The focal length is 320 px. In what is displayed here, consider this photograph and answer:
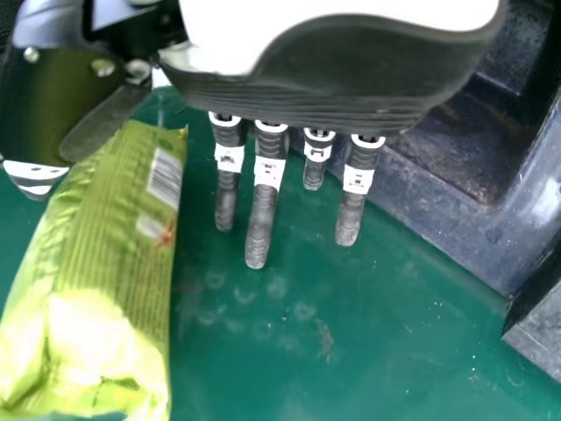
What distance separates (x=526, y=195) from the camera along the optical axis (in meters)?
0.127

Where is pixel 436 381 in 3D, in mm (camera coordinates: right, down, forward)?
(63, 83, 115)

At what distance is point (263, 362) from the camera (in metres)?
0.113

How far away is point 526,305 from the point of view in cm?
11.8

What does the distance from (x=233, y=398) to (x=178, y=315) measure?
0.137 ft

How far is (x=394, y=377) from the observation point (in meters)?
0.115

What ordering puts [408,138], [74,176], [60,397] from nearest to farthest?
[60,397] → [74,176] → [408,138]

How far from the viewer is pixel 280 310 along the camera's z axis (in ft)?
0.443

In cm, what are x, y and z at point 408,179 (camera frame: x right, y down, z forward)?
(6.6, -0.6, 17.7)

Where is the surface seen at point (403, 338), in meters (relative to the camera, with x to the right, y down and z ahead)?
(0.051, 0.068, 0.131)

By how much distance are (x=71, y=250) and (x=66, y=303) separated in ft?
0.052

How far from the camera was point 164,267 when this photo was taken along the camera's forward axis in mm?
92

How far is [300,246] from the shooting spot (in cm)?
16.9

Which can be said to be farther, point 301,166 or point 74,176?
point 301,166

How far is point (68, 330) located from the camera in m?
0.063

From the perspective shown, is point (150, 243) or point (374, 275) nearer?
point (150, 243)

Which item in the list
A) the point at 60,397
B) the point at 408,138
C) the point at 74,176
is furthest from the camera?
the point at 408,138

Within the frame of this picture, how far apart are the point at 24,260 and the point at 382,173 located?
0.591 ft

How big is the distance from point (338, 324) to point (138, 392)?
0.292ft

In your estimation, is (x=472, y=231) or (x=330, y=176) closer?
(x=472, y=231)

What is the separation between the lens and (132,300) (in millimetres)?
74

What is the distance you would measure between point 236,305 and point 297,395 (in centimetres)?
4.7

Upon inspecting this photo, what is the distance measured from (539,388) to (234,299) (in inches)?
6.32
